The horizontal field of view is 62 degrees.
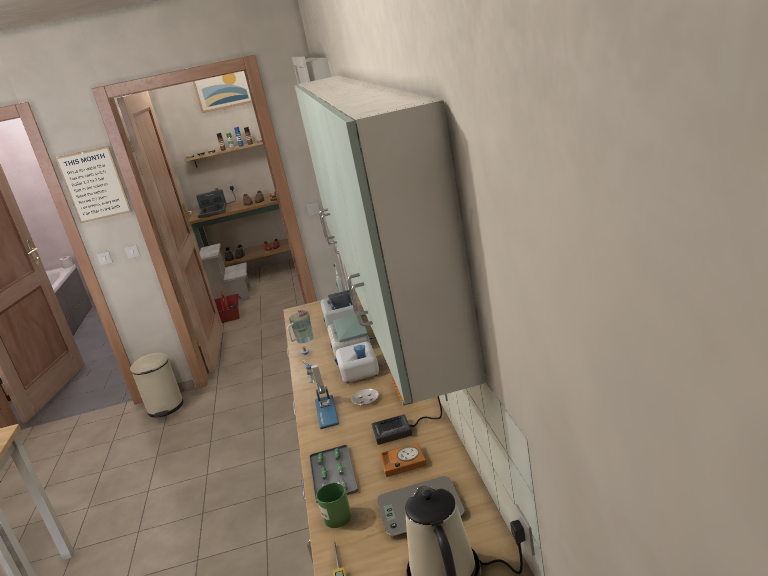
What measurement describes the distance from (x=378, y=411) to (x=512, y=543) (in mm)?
779

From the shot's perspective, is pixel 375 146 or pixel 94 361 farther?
pixel 94 361

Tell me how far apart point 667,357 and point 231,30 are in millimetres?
3772

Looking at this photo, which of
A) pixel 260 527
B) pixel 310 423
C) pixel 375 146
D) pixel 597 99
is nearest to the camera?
pixel 597 99

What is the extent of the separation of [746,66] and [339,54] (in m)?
2.33

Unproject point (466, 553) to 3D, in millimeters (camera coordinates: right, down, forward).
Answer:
(192, 619, 1481)

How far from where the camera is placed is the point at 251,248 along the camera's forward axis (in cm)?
672.1

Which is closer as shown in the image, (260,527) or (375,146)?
(375,146)

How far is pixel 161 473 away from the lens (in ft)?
12.08

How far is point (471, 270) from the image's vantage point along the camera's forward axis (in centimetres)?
137.1

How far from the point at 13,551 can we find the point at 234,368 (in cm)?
217.9

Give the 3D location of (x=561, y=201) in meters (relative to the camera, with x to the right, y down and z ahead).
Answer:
(0.231, -0.113, 0.827)

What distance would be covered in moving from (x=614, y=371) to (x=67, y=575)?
10.357ft

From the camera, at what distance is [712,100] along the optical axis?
50.1cm

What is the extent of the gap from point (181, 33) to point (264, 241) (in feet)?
10.54

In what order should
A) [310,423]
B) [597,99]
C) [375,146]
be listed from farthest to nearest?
[310,423]
[375,146]
[597,99]

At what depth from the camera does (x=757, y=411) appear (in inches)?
21.32

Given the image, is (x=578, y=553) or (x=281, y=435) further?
(x=281, y=435)

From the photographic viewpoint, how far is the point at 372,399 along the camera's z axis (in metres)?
2.34

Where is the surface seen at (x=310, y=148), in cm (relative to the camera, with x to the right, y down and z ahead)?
(-31.9, -60.6, 276.2)

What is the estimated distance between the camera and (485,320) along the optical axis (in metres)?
1.36

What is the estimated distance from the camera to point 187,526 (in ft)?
10.53

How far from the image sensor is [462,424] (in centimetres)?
193.1
